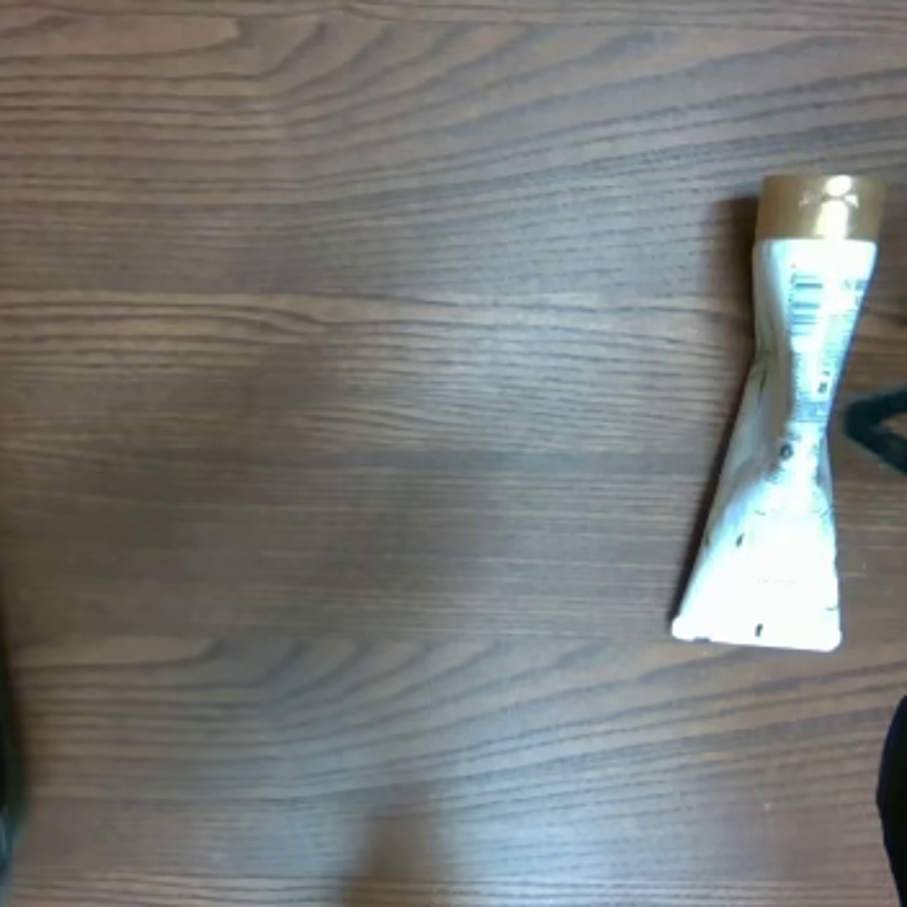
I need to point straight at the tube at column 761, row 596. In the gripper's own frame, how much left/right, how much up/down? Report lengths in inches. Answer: 5.9 inches right and 6.0 inches down
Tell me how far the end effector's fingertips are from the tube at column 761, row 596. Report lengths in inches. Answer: about 12.5 inches
